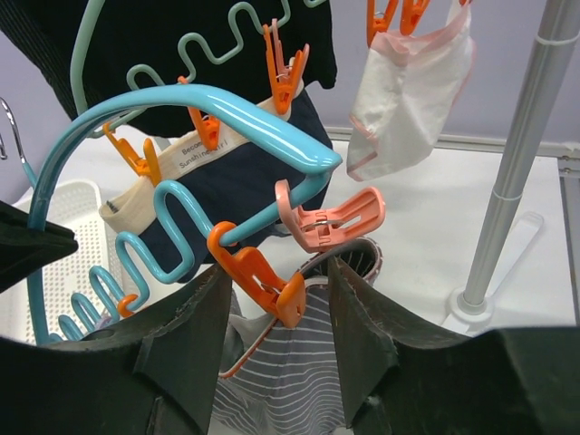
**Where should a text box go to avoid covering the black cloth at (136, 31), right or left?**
right

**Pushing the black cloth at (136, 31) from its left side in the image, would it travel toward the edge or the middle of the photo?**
the middle

